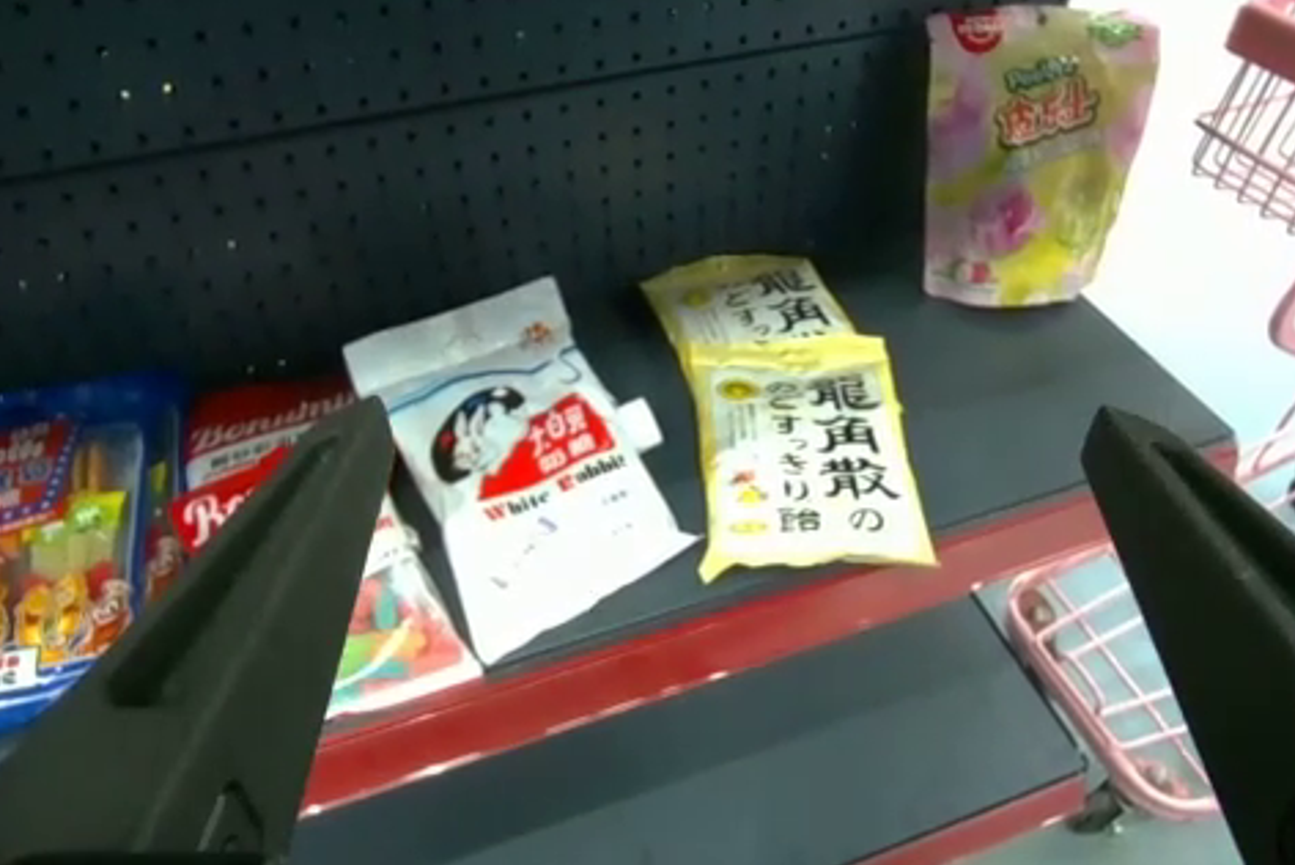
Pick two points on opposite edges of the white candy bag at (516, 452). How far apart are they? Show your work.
Real size ≈ 12.3 cm
Opposite edges: (428, 500), (612, 401)
Apparent size = sqrt((612 - 428)^2 + (500 - 401)^2) = 209 px
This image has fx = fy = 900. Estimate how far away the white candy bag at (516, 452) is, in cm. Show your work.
Depth = focal length * real size / apparent size = 900 * 12.3 / 209 = 53.0 cm
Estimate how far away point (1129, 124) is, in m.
0.634
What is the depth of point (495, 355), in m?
0.563
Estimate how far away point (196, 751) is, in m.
0.075
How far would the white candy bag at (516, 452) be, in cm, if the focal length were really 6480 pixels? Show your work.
Depth = focal length * real size / apparent size = 6480 * 12.3 / 209 = 381.4 cm
